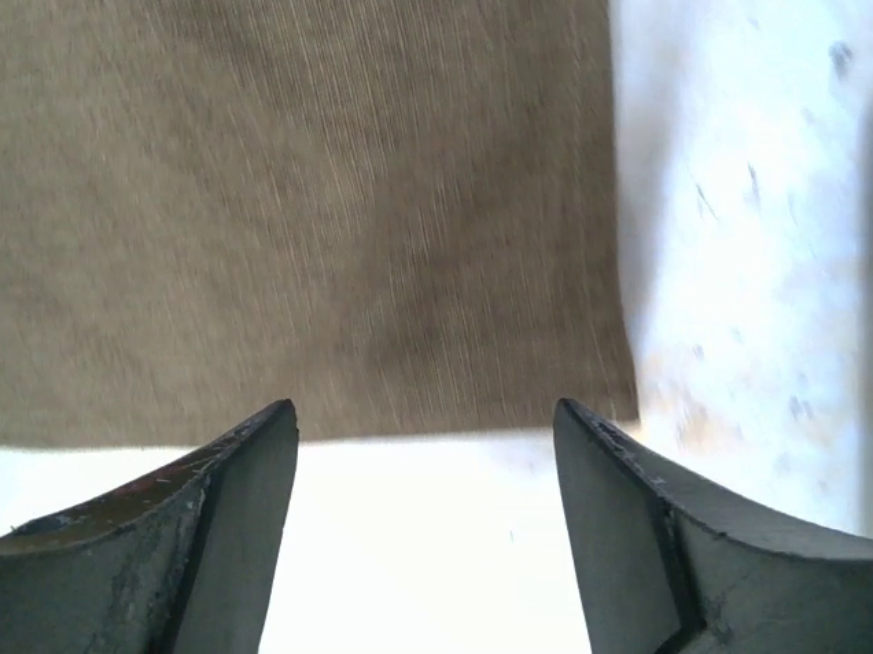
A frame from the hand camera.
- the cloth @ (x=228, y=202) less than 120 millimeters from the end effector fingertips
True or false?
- true
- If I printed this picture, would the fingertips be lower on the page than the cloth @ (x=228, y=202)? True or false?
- true
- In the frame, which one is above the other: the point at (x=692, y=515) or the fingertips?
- the fingertips
